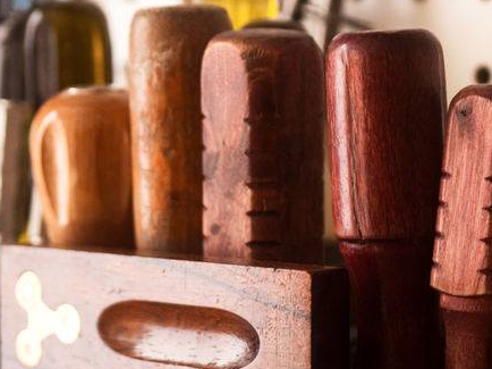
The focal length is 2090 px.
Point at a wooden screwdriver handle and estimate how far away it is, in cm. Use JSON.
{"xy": [388, 207], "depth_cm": 51.7}
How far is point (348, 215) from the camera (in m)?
0.521
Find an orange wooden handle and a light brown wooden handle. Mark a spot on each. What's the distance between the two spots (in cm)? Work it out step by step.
Orange wooden handle: at (84, 167), depth ≈ 56.6 cm
Light brown wooden handle: at (168, 124), depth ≈ 55.2 cm
Offset across the image ≈ 2.6 cm
Depth offset = 56.6 − 55.2 = 1.4 cm
Total distance = √(offset across the image² + depth offset²) = √(2.6² + 1.4²) = 3.0 cm
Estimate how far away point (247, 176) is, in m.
0.527
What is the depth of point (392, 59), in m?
0.512
